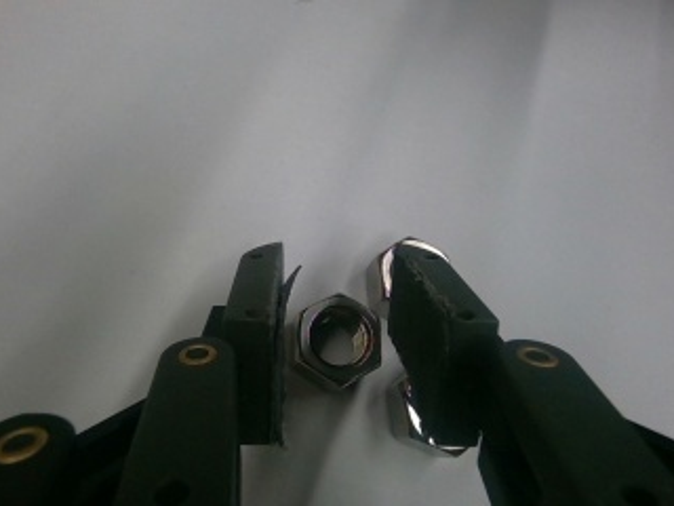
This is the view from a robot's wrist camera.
Prompt: Judging from the image, how far is the surface at x=613, y=154 from the surface at x=22, y=167? Round it. Tell me briefly.
Response: They're about 0.20 m apart.

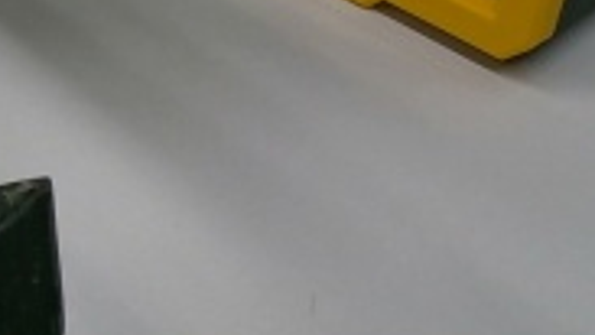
Prompt: Judging from the image, how far is the surface at x=8, y=255 from the surface at x=541, y=131? Round it. Tell me briefly.
Response: They're about 0.21 m apart.

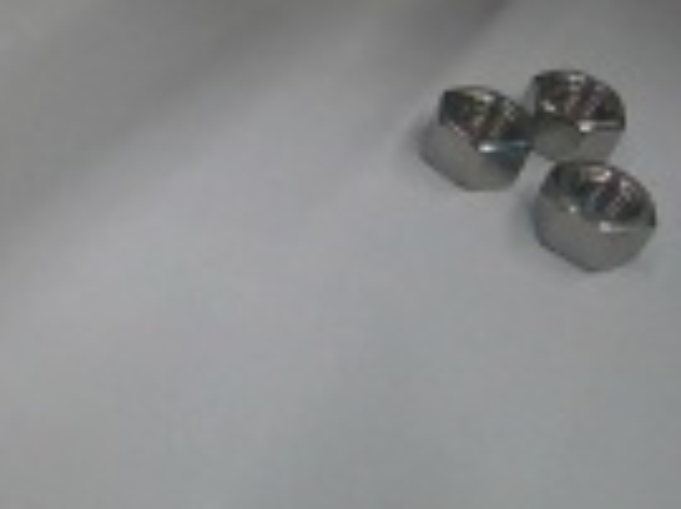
Prompt: Judging from the image, how far is the surface at x=103, y=83 from the surface at x=597, y=375? Round it. Tell me briefly.
Response: They're about 0.12 m apart.

